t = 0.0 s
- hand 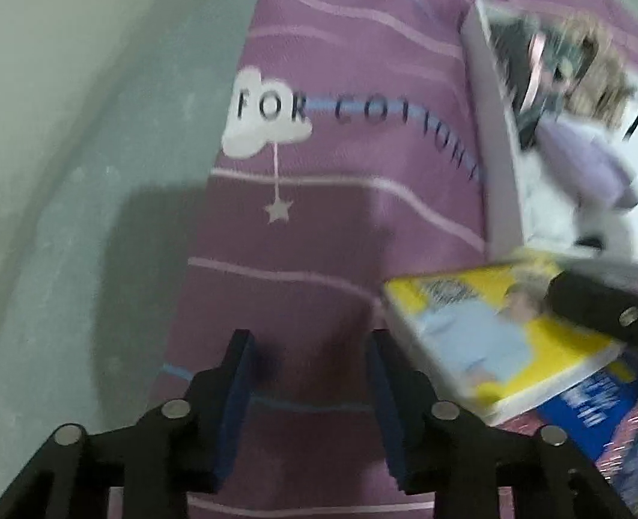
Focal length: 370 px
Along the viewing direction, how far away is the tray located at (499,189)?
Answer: About 6.9 inches
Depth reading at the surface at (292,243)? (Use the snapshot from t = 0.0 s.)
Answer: About 5.3 inches
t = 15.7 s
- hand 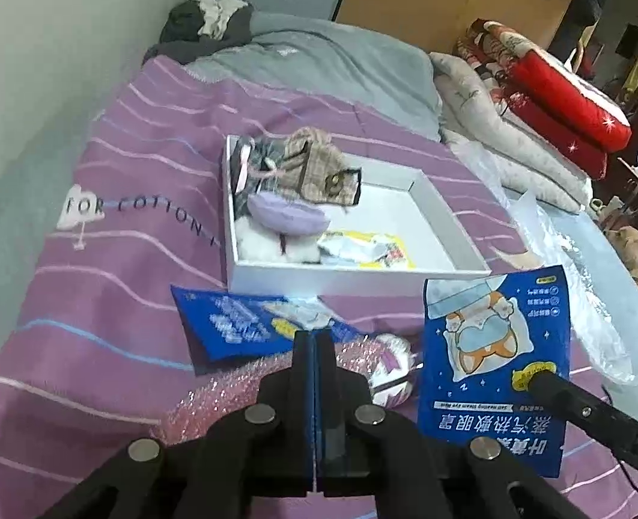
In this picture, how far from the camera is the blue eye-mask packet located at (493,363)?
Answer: About 7.7 inches
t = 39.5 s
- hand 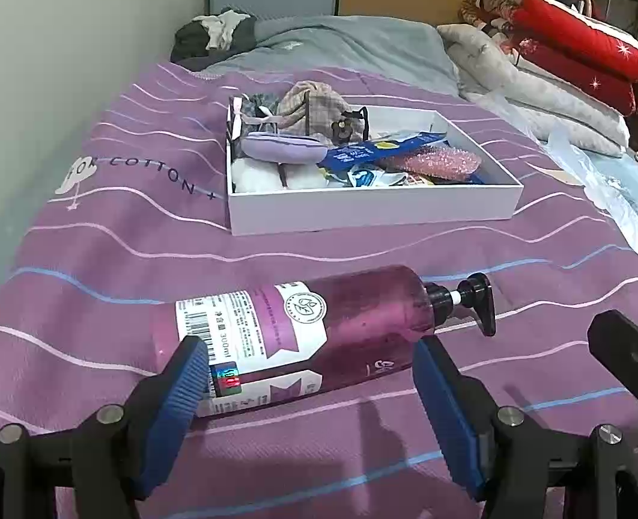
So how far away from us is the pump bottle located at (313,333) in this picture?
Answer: About 6.2 inches
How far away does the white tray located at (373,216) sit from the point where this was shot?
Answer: About 11.5 inches
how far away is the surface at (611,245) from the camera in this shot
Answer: About 11.3 inches
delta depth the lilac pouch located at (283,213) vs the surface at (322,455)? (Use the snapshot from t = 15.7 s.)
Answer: About 8.2 inches
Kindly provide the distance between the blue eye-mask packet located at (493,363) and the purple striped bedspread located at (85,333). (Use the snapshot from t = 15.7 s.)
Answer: About 9.4 inches
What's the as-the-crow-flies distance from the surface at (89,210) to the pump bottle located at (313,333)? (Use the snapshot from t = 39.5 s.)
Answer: About 6.9 inches
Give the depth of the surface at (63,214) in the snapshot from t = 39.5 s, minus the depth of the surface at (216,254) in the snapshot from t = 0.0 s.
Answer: 3.0 inches
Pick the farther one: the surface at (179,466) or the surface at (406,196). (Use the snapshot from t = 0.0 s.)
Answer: The surface at (406,196)
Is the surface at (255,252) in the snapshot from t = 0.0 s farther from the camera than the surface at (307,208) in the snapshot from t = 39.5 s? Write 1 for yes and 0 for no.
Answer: 0
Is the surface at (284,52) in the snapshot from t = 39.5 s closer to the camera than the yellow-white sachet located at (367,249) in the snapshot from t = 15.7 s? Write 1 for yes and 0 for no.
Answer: 0
